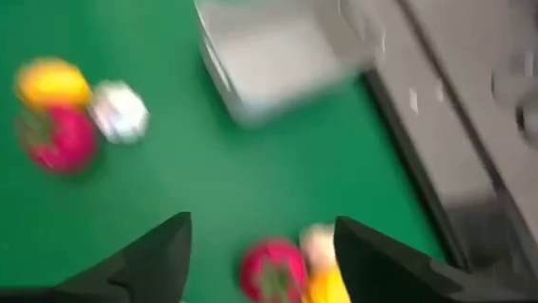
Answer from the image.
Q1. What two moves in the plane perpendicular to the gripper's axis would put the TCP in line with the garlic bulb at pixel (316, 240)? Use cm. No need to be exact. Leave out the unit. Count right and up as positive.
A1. 8, -14

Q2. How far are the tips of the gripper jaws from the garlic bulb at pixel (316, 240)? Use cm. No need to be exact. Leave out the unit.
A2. 25

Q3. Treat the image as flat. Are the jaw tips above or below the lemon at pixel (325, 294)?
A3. Above

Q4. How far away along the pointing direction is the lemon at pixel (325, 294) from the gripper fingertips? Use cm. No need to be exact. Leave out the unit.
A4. 16

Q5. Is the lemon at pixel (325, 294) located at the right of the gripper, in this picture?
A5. Yes

